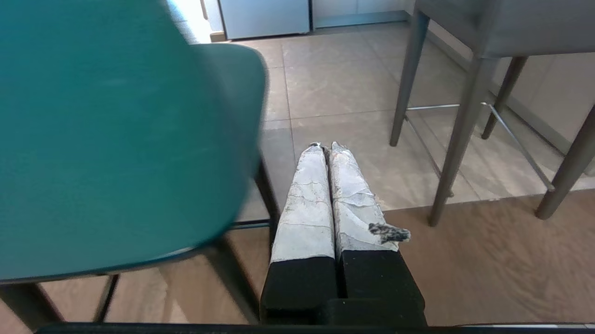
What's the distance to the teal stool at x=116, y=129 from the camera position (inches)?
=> ~7 in
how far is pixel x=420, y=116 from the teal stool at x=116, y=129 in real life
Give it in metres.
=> ~1.46 m
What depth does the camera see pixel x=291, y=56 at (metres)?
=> ~2.05 m
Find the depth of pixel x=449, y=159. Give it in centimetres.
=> ~81 cm
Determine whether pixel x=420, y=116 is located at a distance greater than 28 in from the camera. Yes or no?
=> yes
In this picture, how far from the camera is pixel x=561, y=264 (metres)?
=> ~0.86 m
